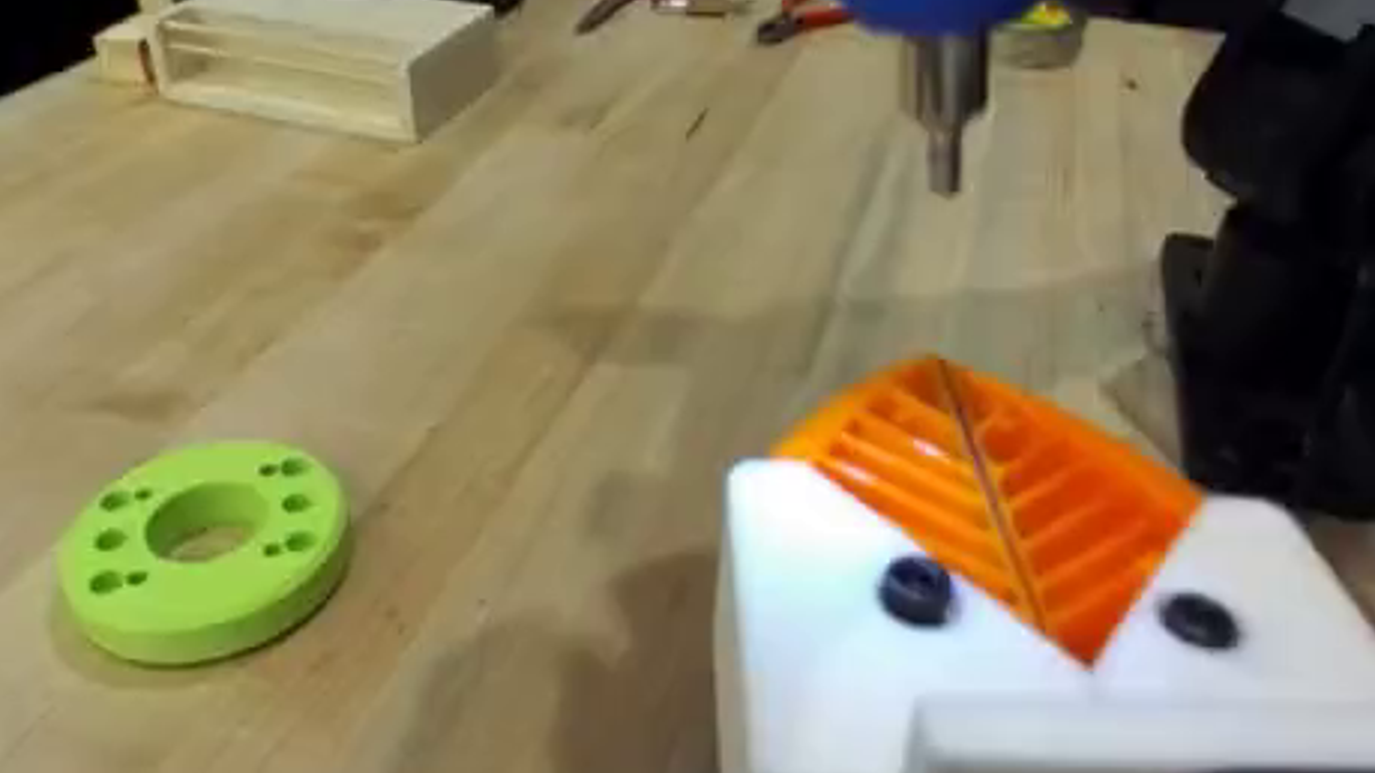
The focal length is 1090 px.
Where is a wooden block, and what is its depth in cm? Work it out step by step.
Location: (337, 58)
Edge pixels: (155, 31), (493, 81)
Apparent size = √((493 - 155)² + (81 - 31)²) = 342 px
Actual size ≈ 21.0 cm
Distance = focal length × actual size / apparent size = 1090 × 21.0 / 342 = 66.9 cm
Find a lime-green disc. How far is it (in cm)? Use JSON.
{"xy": [202, 549], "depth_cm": 37.1}
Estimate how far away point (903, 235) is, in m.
0.580
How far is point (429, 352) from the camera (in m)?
0.478
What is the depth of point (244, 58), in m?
0.677
